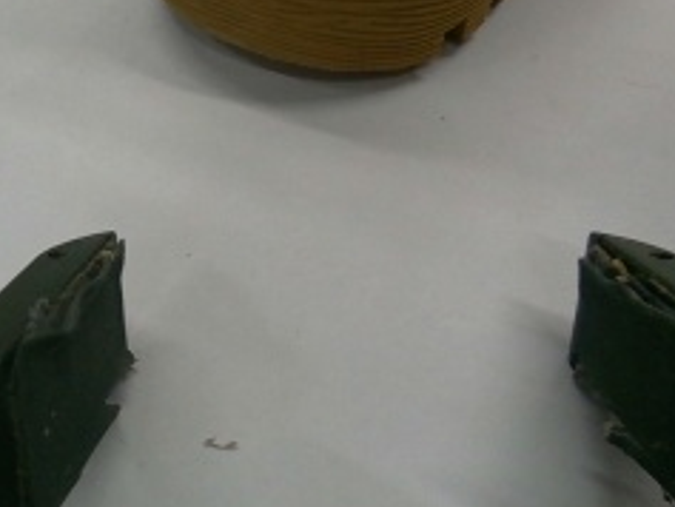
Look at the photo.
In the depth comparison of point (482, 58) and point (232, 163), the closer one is point (232, 163).
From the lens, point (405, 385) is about 103 mm away.
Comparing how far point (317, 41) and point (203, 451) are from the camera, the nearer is point (203, 451).
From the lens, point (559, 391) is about 104 mm away.
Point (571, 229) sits 122 mm from the camera.
